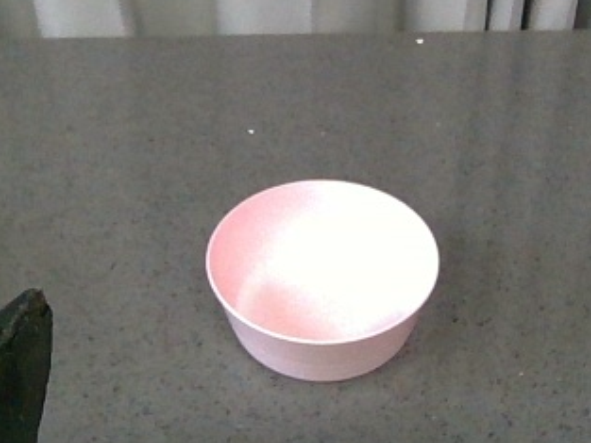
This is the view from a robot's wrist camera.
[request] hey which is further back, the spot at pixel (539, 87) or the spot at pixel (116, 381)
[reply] spot at pixel (539, 87)
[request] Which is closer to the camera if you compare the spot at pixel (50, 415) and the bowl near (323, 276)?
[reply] spot at pixel (50, 415)
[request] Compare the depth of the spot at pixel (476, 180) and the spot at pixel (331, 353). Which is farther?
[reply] spot at pixel (476, 180)
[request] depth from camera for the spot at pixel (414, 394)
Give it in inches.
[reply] 15.1
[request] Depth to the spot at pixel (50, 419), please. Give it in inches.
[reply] 14.7
